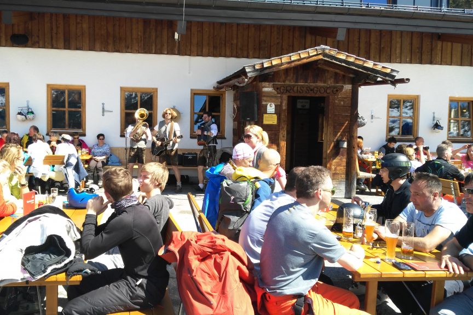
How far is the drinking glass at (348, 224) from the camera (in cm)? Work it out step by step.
Opposite edges: (349, 208), (347, 240)
True span ≈ 26.2 cm
Span in the image = √((349 - 347)² + (240 - 208)²) = 32 px
Focal length ≈ 430 px
Depth = focal length × true span / span in the image = 430 × 26.2 / 32 = 352.1 cm
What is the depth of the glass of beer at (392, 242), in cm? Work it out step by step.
Opposite edges: (392, 219), (392, 261)
True span ≈ 29.4 cm
Span in the image = 261 - 219 = 42 px
Depth = focal length × true span / span in the image = 430 × 29.4 / 42 = 301.0 cm
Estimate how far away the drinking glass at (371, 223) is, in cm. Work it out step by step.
Opposite edges: (370, 207), (371, 242)
True span ≈ 26.5 cm
Span in the image = √((371 - 370)² + (242 - 207)²) = 35 px
Depth = focal length × true span / span in the image = 430 × 26.5 / 35 = 325.6 cm
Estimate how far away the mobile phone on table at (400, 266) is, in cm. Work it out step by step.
Opposite edges: (392, 265), (410, 267)
True span ≈ 12.4 cm
Span in the image = √((410 - 392)² + (267 - 265)²) = 18 px
Depth = focal length × true span / span in the image = 430 × 12.4 / 18 = 296.2 cm
